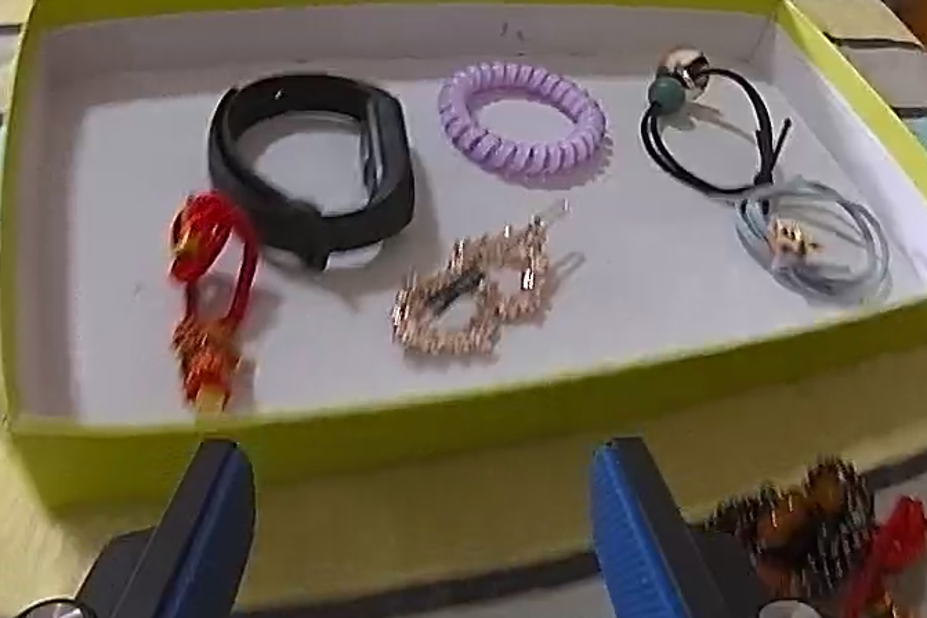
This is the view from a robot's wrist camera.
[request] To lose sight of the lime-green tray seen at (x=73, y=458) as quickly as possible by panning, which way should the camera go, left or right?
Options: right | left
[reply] right
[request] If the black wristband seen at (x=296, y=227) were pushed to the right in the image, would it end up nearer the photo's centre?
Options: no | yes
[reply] yes
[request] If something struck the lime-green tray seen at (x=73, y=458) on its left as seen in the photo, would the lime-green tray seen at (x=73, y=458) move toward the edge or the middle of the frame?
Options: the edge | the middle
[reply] the middle
